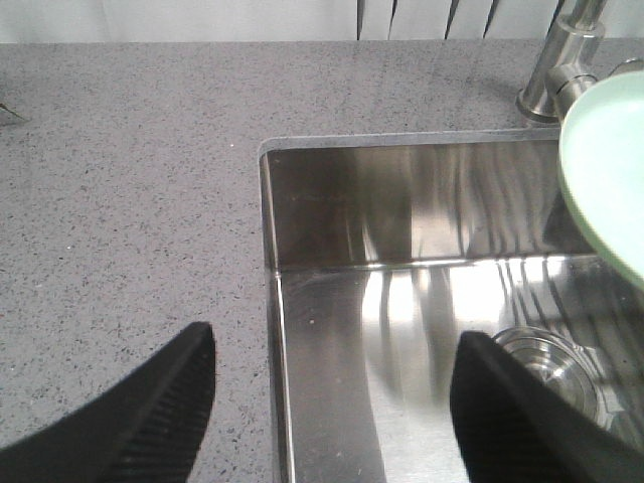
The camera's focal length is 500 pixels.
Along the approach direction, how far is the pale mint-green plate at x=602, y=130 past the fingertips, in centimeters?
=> 26.5cm.
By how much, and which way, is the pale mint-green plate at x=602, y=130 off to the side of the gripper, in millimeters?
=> Right 223mm.
